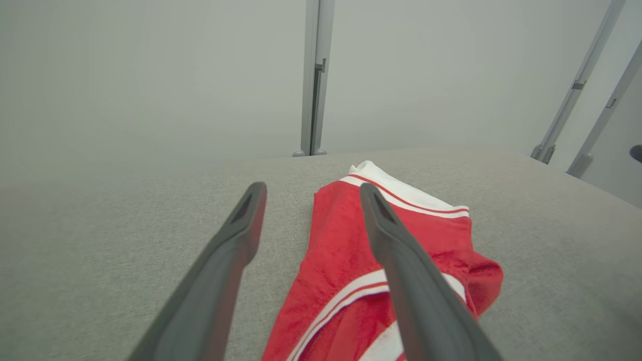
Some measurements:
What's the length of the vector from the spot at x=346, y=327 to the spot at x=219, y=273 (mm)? about 110 millimetres
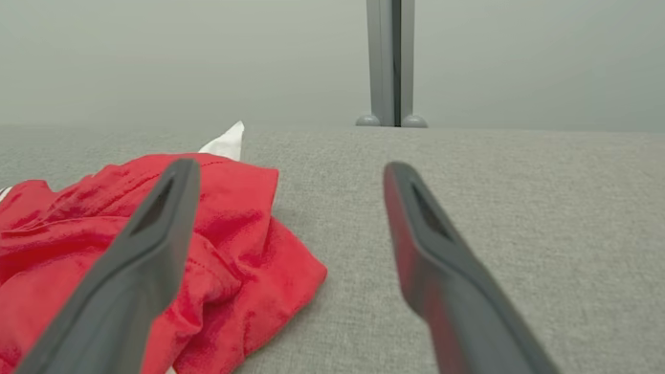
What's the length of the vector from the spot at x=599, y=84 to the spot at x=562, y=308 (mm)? about 500 millimetres
